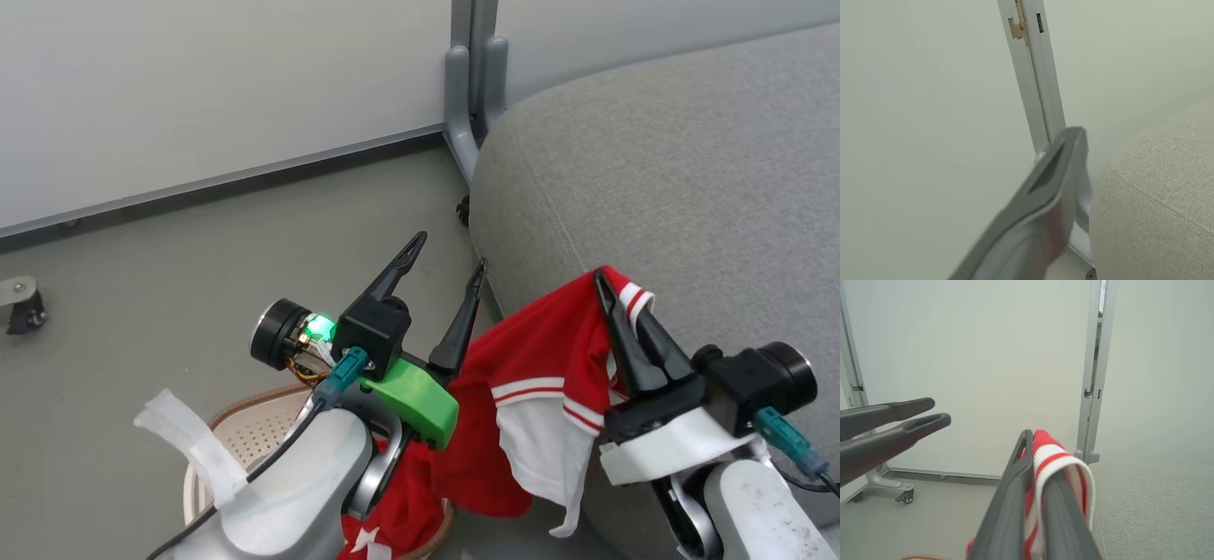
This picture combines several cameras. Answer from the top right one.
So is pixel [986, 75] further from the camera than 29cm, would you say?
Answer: Yes
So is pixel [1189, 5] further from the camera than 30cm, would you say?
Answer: Yes
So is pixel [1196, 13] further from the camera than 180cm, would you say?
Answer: No
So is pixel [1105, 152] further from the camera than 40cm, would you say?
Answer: Yes
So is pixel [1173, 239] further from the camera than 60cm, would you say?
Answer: No
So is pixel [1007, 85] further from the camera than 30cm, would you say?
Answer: Yes
